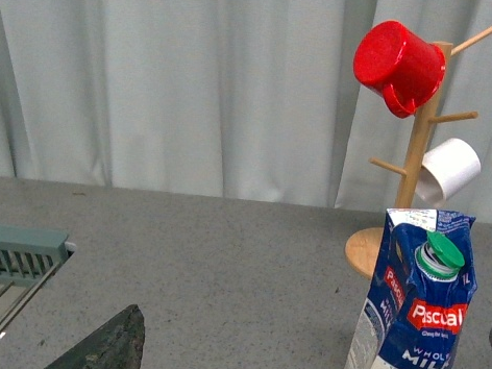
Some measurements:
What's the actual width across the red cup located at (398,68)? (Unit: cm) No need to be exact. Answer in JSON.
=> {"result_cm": 9}
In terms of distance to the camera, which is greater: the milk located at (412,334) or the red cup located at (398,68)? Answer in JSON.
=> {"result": "red cup"}
